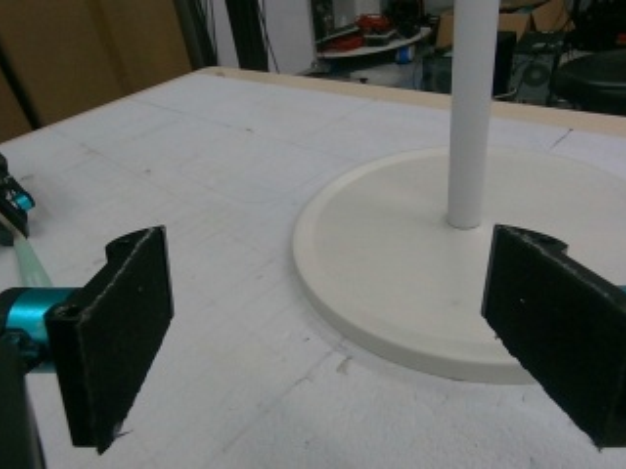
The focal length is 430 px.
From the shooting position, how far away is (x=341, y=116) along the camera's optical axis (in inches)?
18.05

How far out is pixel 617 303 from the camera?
7.0cm

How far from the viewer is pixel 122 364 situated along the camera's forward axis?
2.88 inches

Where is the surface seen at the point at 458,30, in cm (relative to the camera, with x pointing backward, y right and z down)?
(-20.0, 6.7, -9.4)

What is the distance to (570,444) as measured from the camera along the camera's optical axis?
15.9cm

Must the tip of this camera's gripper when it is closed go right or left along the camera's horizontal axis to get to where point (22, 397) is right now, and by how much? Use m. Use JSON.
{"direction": "left", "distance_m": 0.036}

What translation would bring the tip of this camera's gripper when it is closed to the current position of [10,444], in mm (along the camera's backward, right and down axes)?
(71, -32, 16)

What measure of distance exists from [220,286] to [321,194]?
0.101 m

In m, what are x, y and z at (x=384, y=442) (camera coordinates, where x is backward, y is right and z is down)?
(-0.167, 0.027, 0.081)

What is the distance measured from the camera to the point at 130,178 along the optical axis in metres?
0.408

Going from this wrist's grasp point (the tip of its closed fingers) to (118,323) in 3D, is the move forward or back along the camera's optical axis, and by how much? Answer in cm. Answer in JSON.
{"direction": "back", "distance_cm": 4.0}

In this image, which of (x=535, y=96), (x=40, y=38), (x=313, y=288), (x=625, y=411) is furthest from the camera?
(x=535, y=96)

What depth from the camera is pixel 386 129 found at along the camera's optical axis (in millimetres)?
409

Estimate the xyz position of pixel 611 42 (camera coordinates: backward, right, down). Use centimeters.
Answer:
(-175.5, 117.4, -76.2)

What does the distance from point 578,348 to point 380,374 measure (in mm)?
123

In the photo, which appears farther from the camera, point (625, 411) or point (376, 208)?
point (376, 208)

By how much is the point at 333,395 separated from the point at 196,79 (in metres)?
0.645

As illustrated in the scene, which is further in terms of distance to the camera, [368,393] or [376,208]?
[376,208]

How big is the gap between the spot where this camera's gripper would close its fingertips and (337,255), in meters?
0.135

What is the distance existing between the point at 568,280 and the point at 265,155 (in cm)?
34.7

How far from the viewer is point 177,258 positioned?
286mm

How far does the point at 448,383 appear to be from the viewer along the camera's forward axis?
0.605 ft

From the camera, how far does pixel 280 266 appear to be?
263 mm

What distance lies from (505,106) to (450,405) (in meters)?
0.331

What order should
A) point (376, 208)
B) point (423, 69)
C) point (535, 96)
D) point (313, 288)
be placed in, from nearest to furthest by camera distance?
point (313, 288), point (376, 208), point (535, 96), point (423, 69)

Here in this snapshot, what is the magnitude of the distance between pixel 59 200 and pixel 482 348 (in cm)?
38.4

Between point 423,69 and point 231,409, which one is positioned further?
point 423,69
